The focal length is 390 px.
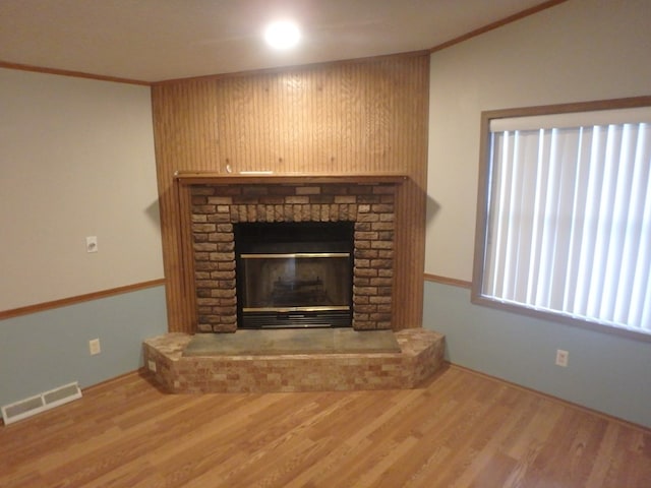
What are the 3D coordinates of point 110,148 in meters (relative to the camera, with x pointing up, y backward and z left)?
(0.71, -2.89, 1.60)

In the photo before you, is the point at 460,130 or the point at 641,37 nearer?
the point at 641,37

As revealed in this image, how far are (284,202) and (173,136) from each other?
1039 millimetres

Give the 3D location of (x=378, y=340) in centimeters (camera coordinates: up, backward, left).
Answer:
(-74, -302, -41)

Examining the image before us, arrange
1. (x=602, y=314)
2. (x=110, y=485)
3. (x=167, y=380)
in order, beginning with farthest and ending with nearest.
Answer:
(x=167, y=380), (x=602, y=314), (x=110, y=485)

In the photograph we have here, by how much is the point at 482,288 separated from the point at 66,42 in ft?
10.2

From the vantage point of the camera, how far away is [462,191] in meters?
2.96

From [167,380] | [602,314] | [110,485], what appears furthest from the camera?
[167,380]

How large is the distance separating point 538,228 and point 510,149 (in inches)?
22.5

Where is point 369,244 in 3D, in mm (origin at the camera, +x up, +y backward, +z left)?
(-4, -3121, -355)

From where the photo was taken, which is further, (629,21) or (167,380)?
(167,380)

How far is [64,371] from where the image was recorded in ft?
9.12

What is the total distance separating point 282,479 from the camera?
202 centimetres

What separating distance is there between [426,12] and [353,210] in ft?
4.59

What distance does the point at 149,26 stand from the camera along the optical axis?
2.02 m

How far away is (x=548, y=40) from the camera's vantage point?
2414 mm

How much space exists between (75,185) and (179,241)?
0.83 meters

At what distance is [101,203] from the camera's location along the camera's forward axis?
2.88 meters

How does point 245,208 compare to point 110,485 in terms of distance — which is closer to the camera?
point 110,485

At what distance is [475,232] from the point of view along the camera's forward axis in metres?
2.91

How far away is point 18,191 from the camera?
250 cm

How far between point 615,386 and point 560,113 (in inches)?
68.0

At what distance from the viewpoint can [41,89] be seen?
2.54 metres
